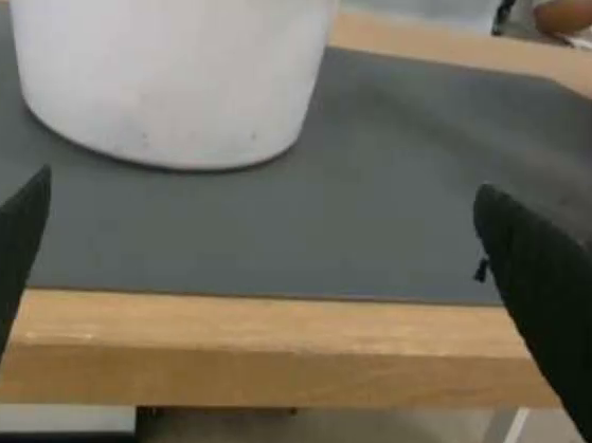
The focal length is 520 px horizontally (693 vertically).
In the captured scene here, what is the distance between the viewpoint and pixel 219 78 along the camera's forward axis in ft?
0.88

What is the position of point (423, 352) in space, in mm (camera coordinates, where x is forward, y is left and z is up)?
(235, -54, -43)

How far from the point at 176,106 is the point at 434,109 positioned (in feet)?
0.98

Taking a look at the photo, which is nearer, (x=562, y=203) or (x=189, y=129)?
(x=189, y=129)

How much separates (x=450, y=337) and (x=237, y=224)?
10.9cm

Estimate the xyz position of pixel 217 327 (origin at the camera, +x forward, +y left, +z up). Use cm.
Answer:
(20.8, 3.2, -3.2)

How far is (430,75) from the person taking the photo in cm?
59.7

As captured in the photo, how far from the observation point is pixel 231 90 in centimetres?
27.8

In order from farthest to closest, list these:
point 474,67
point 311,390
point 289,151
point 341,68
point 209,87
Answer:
point 474,67, point 341,68, point 289,151, point 209,87, point 311,390

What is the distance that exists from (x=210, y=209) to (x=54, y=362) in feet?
0.36

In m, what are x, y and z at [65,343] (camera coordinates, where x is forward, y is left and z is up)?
(0.181, 0.086, -0.034)

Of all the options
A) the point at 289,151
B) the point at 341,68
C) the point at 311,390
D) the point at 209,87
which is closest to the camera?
the point at 311,390

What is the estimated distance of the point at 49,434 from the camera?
3.349ft

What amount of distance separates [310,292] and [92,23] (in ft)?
0.48

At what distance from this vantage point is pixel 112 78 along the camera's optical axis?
0.26 m

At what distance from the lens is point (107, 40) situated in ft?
0.81

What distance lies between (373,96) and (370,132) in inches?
3.16

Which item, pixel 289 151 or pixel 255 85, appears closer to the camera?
pixel 255 85

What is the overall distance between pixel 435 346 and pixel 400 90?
0.32m

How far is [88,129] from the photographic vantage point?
10.71 inches

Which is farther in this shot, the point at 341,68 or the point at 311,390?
the point at 341,68

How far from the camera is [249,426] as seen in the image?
1.24m

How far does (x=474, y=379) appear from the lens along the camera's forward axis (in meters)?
0.25
